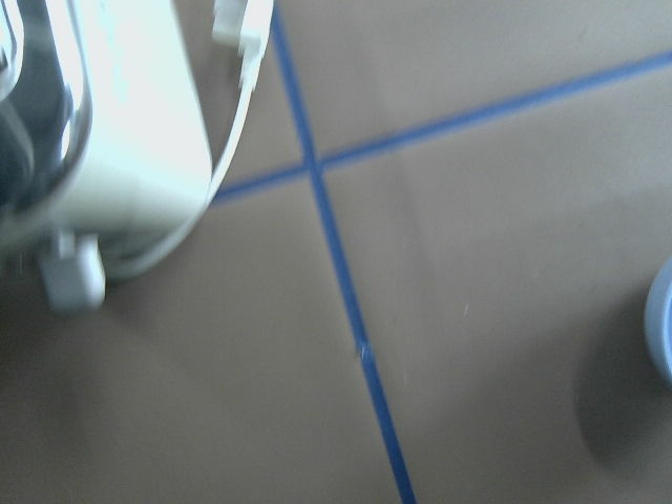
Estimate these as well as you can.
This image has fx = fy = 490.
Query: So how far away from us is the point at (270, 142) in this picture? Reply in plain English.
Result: The camera sees the point at (270, 142) at a depth of 35.0cm.
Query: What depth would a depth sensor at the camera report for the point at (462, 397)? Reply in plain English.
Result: The distance from the camera to the point at (462, 397) is 34.5cm.
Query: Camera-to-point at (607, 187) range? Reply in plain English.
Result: The depth of the point at (607, 187) is 34.1cm.
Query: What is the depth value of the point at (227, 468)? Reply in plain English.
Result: Seen from the camera, the point at (227, 468) lies at a depth of 35.2cm.
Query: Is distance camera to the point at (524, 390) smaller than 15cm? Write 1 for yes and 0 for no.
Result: 0
